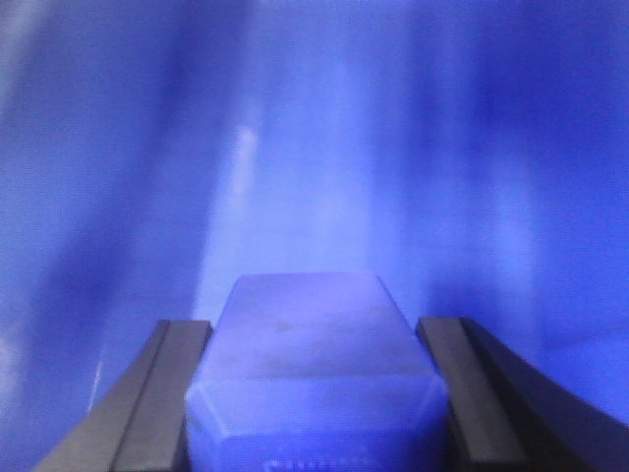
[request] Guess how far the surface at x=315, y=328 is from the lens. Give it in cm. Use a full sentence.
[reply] Relative to the camera, the surface at x=315, y=328 sits at a depth of 9.5 centimeters.
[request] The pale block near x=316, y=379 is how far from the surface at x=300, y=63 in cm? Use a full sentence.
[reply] Measured in 3D, the distance from the surface at x=300, y=63 to the pale block near x=316, y=379 is 38.0 centimeters.
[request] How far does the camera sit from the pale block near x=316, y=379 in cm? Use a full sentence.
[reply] From where the picture was taken, the pale block near x=316, y=379 is about 7.9 centimeters away.
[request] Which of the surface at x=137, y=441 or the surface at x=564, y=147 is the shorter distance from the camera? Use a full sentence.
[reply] Looking at the surface at x=137, y=441 and the surface at x=564, y=147, what sits nearer the lens is the surface at x=137, y=441.
